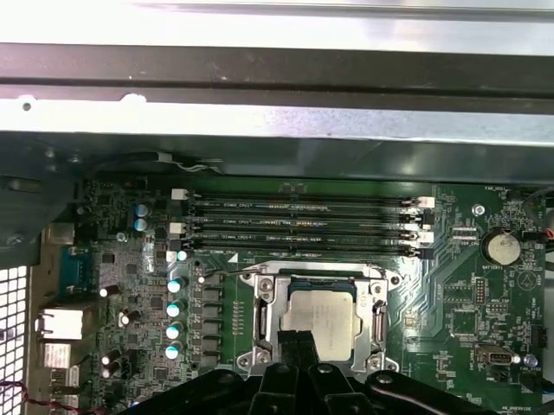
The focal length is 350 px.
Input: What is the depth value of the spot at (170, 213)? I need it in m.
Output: Approximately 0.221 meters
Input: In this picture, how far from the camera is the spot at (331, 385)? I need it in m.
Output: Approximately 0.101 meters
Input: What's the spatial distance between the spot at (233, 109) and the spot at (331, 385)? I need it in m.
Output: Approximately 0.083 meters
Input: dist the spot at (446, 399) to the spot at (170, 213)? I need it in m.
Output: Approximately 0.178 meters
